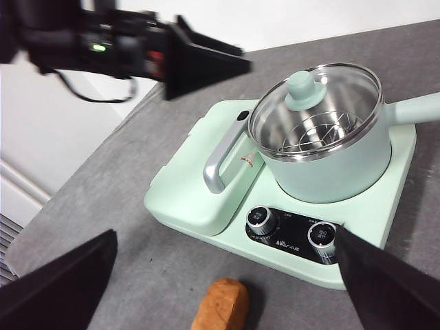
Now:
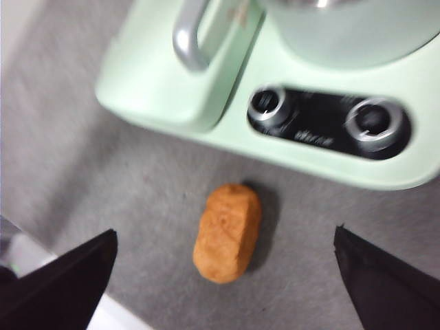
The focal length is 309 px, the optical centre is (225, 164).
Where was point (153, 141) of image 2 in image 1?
[175, 243]
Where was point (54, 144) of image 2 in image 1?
hidden
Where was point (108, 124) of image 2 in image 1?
[143, 226]
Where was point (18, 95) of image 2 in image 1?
[78, 199]
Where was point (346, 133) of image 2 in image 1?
[307, 243]
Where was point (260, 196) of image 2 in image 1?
[250, 293]
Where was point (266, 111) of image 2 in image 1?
[257, 224]
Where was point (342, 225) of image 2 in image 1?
[310, 321]
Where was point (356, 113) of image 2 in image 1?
[314, 229]
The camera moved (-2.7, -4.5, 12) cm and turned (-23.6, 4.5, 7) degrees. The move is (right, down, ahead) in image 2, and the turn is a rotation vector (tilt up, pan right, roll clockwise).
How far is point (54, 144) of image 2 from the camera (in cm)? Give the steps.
Match in image 1: hidden, so can't triangulate
Depth by eye ≈ 52.5 cm
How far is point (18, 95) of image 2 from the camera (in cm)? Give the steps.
Match in image 1: (78, 199)
Lens distortion: small
Without the rotation = (78, 199) rotated by (23.6, -4.5, -7) degrees = (40, 89)
Disparity in x = 40 - 18 = 22 px
Pixels from centre = 40 - 225 = -185 px
Depth = (focal length · move right - pixels from centre · move ahead) / disparity = (309 · (-2.7) - (-185) · 12) / 22 = (-834.3 - (-2220)) / 22 = 1385.7 / 22 = 63.0 cm
